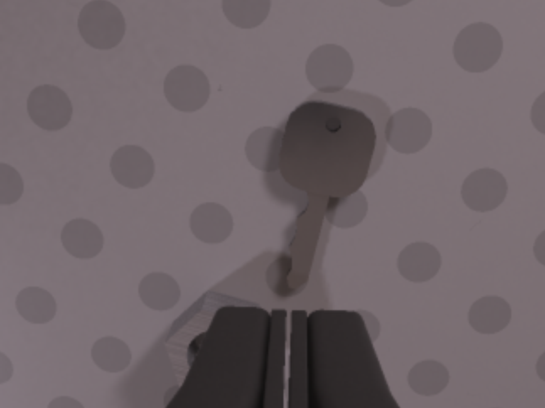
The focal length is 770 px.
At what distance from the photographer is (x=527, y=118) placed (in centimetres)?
19.7

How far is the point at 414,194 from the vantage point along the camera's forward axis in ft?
0.671

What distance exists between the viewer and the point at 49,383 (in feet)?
0.748

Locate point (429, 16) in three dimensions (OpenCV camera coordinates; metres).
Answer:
(0.038, -0.046, 0.191)

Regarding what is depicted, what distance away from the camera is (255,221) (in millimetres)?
209

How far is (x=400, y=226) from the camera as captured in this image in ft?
0.680

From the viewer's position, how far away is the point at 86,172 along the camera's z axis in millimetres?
208

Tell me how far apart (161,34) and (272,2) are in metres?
0.029

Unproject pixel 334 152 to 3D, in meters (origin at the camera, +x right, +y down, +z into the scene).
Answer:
(0.016, -0.013, 0.199)

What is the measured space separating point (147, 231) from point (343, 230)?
0.177ft

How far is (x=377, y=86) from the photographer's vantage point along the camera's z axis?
197mm

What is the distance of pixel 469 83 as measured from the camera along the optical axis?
195 mm

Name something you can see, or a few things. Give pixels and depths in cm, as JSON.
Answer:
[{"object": "key", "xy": [323, 169], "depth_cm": 20.0}]
